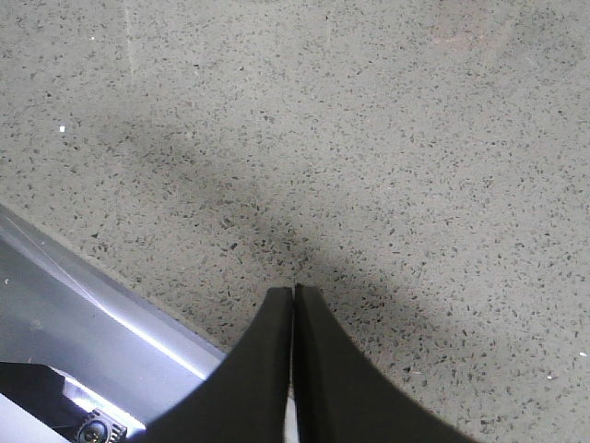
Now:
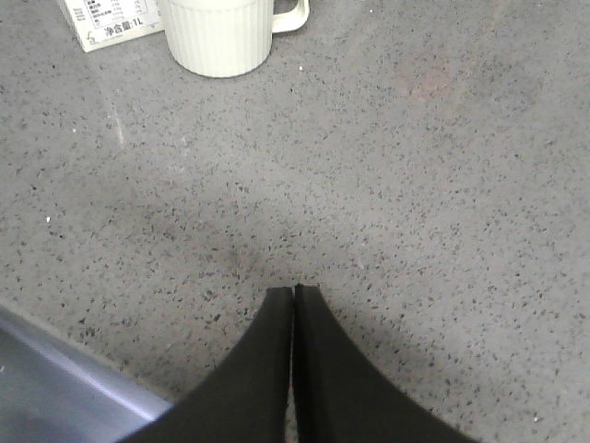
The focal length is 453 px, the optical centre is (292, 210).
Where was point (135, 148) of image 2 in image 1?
[156, 63]
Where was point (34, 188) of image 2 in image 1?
[49, 95]
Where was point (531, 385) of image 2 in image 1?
[548, 344]
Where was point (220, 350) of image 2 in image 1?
[235, 278]
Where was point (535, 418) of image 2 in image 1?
[549, 376]
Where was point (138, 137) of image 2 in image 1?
[160, 52]
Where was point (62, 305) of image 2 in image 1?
[75, 217]
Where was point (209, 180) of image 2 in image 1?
[233, 105]
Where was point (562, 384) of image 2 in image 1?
[580, 347]
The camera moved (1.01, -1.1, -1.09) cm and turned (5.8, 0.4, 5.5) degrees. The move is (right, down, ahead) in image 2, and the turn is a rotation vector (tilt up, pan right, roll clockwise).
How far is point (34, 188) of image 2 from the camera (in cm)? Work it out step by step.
In image 1: (49, 95)
Lens distortion: small
Corrected for the turn = (49, 95) rotated by (-5.8, -0.4, -5.5) degrees = (42, 166)
Parallax in y = 166 - 188 = -22 px
Pixels from centre = 166 - 210 = -44 px
Depth = (focal length * move down - pixels from centre * move ahead) / parallax = (453 * (-1.1) - (-44) * (-1.09)) / (-22) = (-498.3 - 47.96) / (-22) = -546.26 / (-22) = 24.8 cm
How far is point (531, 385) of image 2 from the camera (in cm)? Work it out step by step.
In image 1: (548, 344)
Lens distortion: small
Corrected for the turn = (548, 344) rotated by (-5.8, -0.4, -5.5) degrees = (566, 369)
Parallax in x = 566 - 531 = 35 px
Pixels from centre = 566 - 292 = 274 px
Depth = (focal length * move right - pixels from centre * move ahead) / parallax = (453 * 1.01 - 274 * (-1.09)) / 35 = (457.53 - (-298.66)) / 35 = 756.19 / 35 = 21.6 cm
